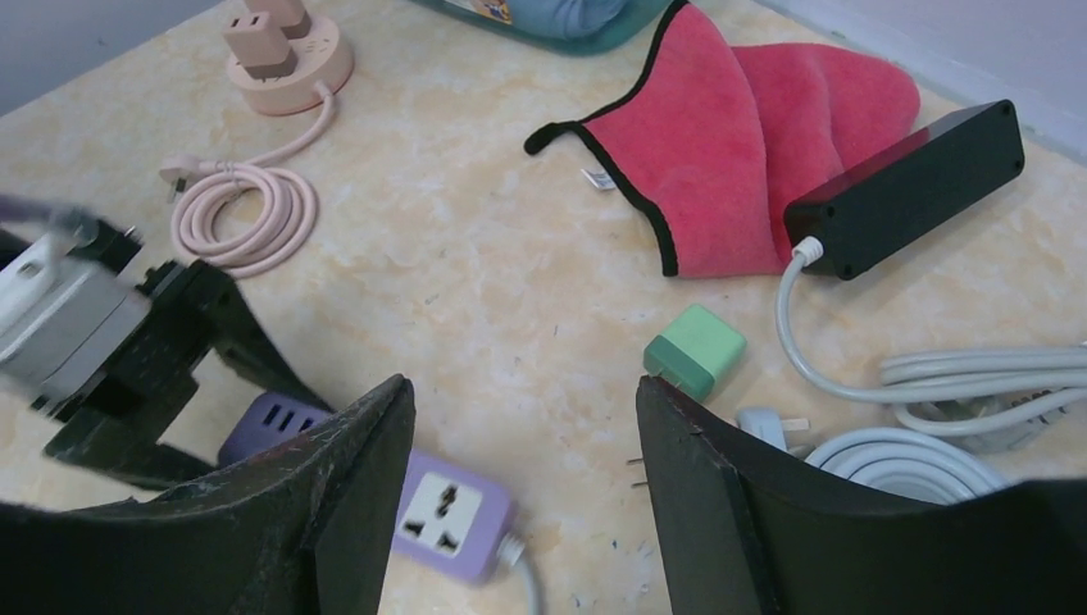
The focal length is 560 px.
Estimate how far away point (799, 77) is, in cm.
40.3
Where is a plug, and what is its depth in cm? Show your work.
Location: (454, 515)
Edge pixels: (431, 566), (469, 471)
Apparent span = √((469 - 431)² + (566 - 471)²) = 102 px
Real span ≈ 4.8 cm
Distance from the camera = focal length · real span / apparent span = 560 · 4.8 / 102 = 26.4 cm
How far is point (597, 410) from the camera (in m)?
0.330
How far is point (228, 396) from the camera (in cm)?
36.8
